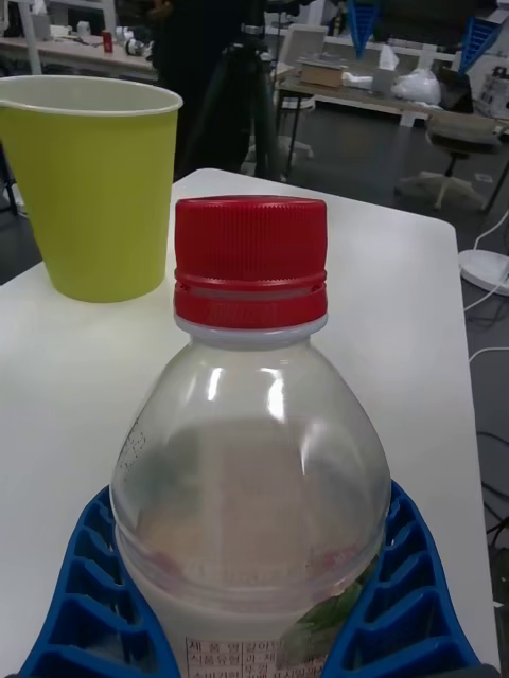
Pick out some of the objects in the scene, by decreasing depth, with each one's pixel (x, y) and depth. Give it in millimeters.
- office chair: [460, 137]; 2908 mm
- tissue box: [41, 24]; 2551 mm
- red can: [107, 37]; 2528 mm
- tissue box: [383, 79]; 2489 mm
- white plastic bag: [421, 85]; 2359 mm
- white round device: [488, 270]; 2307 mm
- black tripod: [244, 67]; 1290 mm

